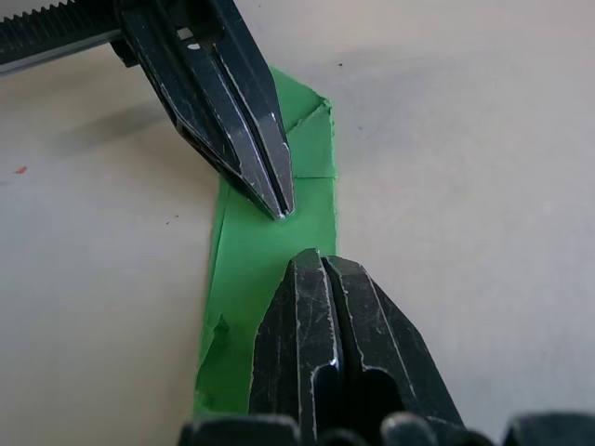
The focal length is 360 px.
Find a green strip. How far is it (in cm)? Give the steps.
Location: (245, 252)
Opposite edges: (211, 238), (335, 251)
Size in pixels = sqrt((335 - 211)^2 + (251 - 238)^2) = 125 px
True size: about 3.9 cm
Distance from the camera = focal length * true size / size in pixels = 360 * 3.9 / 125 = 11.2 cm
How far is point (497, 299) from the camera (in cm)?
9.9
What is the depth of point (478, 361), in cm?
9.1
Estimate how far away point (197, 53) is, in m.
0.10
